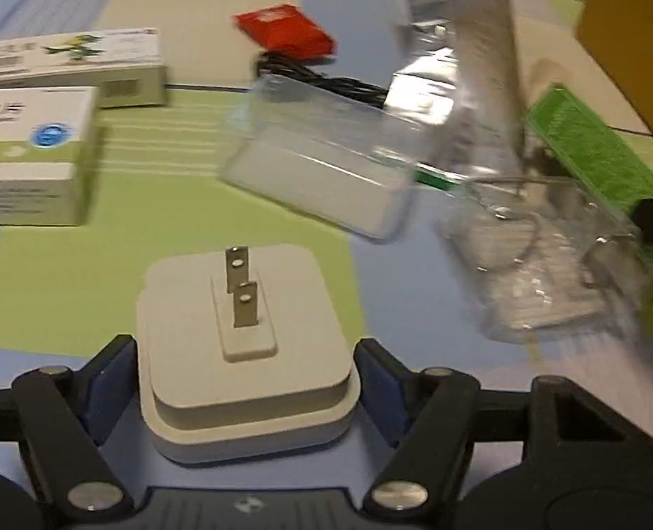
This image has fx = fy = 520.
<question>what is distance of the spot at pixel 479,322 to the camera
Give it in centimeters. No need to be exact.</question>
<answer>around 21 cm</answer>
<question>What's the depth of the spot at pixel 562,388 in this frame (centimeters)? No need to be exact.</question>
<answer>around 9 cm</answer>
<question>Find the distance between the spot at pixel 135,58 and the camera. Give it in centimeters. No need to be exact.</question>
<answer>around 24 cm</answer>
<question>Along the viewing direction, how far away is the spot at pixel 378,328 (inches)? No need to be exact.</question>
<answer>around 8 in</answer>
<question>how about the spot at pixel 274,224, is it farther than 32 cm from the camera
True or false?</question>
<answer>false</answer>
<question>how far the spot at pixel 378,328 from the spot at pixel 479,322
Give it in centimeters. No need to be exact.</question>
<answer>around 4 cm</answer>
